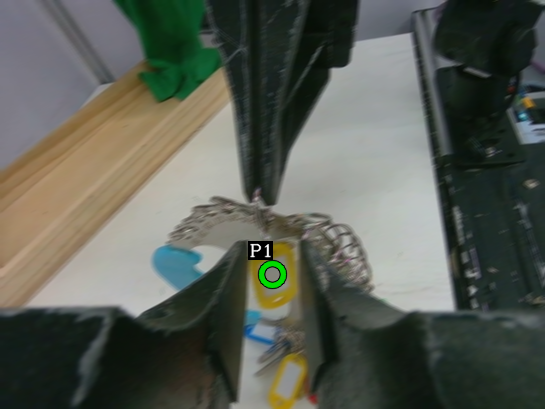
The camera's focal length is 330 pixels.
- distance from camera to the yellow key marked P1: 0.161 metres.
